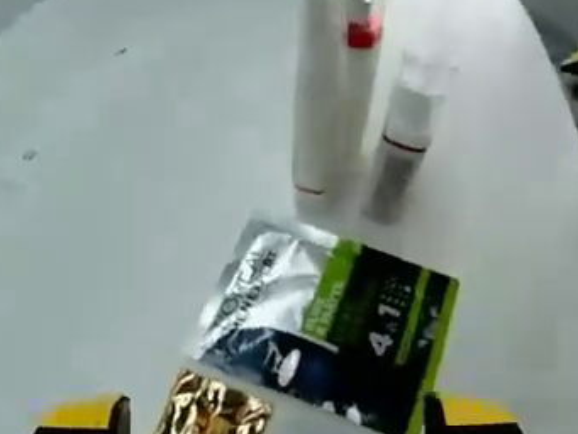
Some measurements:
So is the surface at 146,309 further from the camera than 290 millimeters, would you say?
no
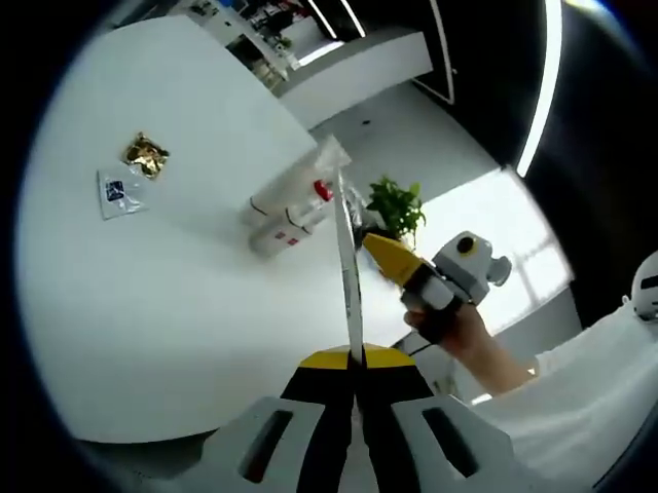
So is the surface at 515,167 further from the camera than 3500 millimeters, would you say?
no
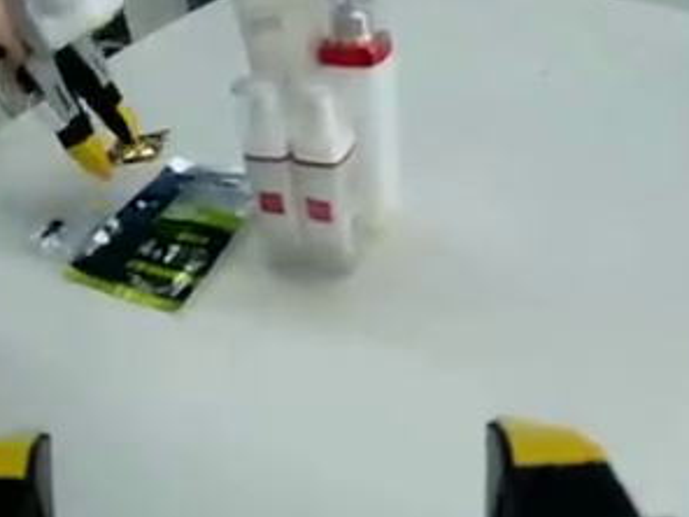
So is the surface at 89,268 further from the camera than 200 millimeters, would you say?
yes
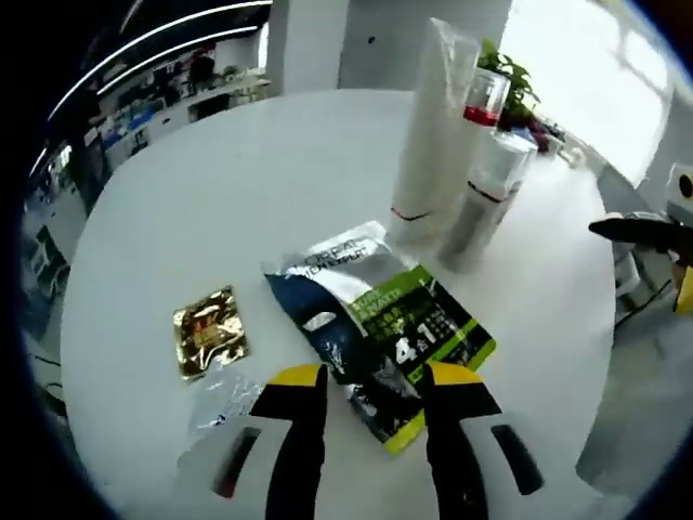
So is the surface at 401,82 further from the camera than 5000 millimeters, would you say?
no
